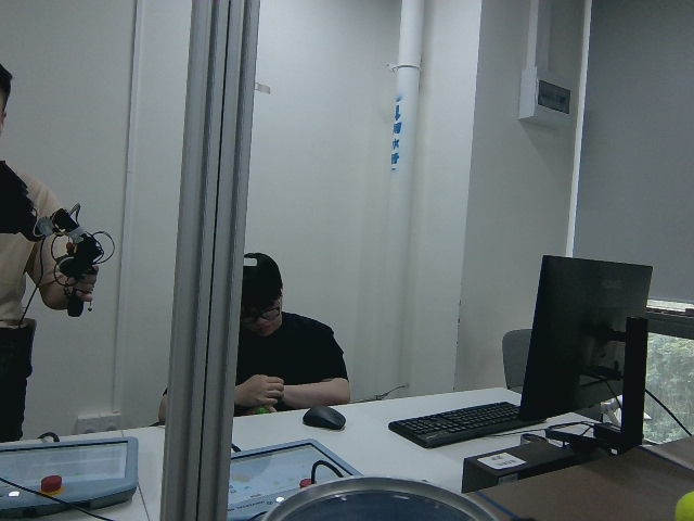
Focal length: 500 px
Of the point at (562, 221) and the point at (458, 480), the lower depth value goes to the point at (458, 480).
In camera coordinates, the point at (275, 404) has a depth of 4.9 feet.
Comparing the point at (198, 229) and the point at (58, 25), the smaller distance from the camera belongs to the point at (198, 229).
